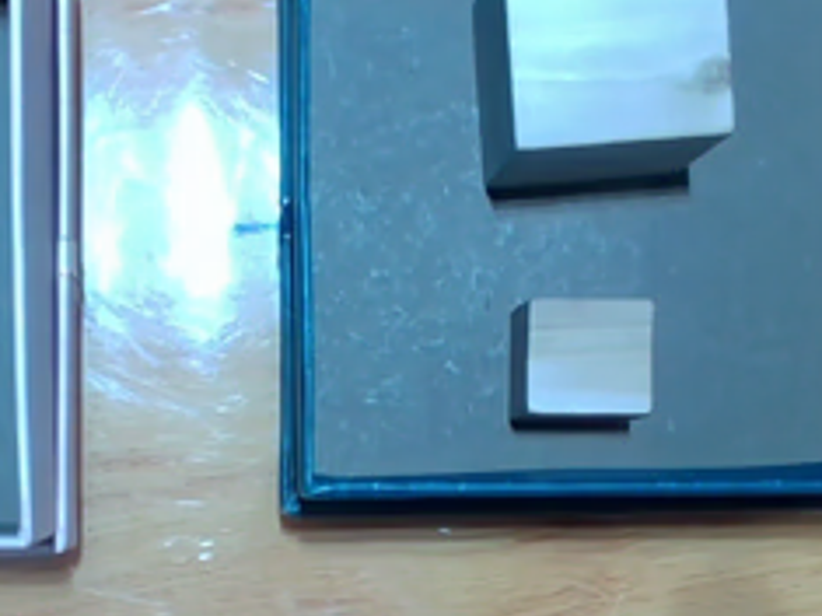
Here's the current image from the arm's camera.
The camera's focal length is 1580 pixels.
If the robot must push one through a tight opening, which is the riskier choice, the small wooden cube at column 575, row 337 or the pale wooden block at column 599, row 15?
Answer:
the pale wooden block
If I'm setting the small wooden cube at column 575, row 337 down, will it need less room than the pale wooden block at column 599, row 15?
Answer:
yes
